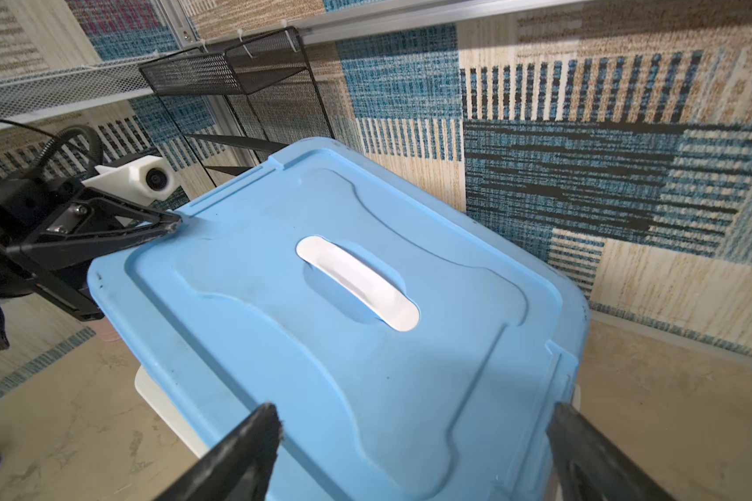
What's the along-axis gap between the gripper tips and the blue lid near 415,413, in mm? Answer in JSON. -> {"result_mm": 53}
